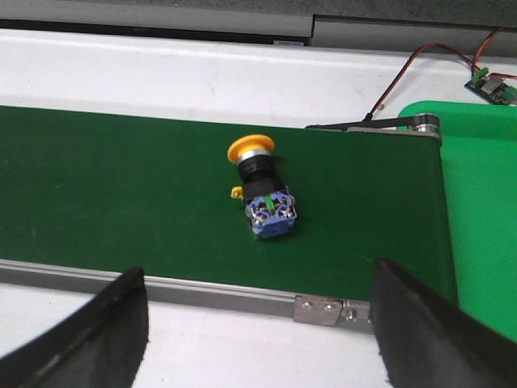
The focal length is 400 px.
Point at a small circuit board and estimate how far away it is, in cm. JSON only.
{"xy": [491, 87], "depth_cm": 44.2}
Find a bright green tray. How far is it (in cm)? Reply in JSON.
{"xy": [477, 218], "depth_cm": 37.0}
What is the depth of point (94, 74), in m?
0.486
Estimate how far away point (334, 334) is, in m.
0.324
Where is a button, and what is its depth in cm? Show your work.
Pixel: (263, 192)
Opposite edges: (241, 137), (277, 235)
Size in pixels = √((277 − 241)² + (235 − 137)²) = 104 px
Actual size ≈ 8.0 cm
Depth = focal length × actual size / size in pixels = 400 × 8.0 / 104 = 30.8 cm
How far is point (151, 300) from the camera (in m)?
0.341
